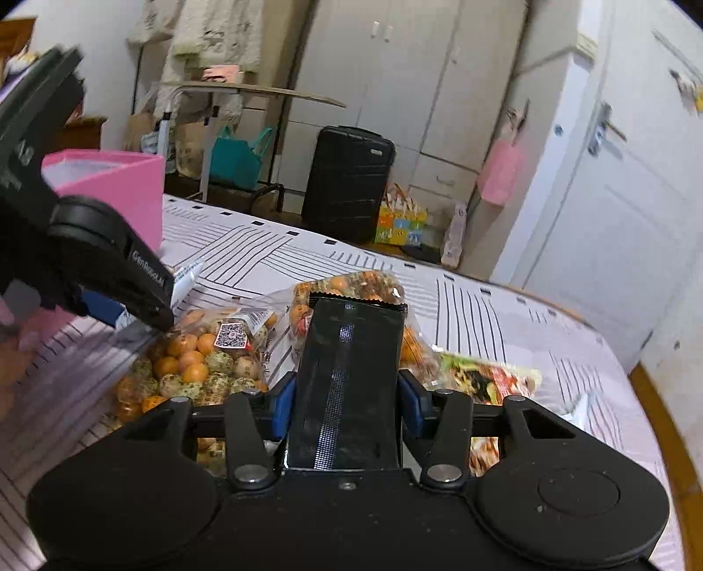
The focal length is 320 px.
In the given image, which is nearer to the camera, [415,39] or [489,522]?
[489,522]

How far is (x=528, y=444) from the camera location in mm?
63

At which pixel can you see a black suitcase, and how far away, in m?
[347, 185], 1.456 m

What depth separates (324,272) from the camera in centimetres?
36.6

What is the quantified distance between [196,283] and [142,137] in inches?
63.64

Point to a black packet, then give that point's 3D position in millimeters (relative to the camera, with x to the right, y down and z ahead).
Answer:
(352,365), at (2, 25, 137)

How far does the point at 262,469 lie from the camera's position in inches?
2.28

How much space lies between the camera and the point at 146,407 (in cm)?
14.6

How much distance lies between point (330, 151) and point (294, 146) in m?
0.289

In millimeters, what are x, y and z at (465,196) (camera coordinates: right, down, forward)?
(648, -602, 1639)

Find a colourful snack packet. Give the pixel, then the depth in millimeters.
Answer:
[492,378], 197 millimeters

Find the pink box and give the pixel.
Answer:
(119, 193)

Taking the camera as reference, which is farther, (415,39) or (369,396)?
(415,39)

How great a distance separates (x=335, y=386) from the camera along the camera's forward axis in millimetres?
128

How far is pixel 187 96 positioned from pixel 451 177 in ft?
4.610

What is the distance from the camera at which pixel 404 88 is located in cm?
136.1

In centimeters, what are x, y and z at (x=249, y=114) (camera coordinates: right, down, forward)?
(-54.9, -108.1, 156.2)

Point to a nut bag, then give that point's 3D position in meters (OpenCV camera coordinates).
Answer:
(202, 356), at (-0.088, 0.031, 0.185)

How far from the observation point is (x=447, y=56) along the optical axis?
48.67 inches

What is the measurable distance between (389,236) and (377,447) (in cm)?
163.8

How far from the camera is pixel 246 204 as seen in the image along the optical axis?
4.706ft

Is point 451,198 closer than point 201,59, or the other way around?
point 201,59
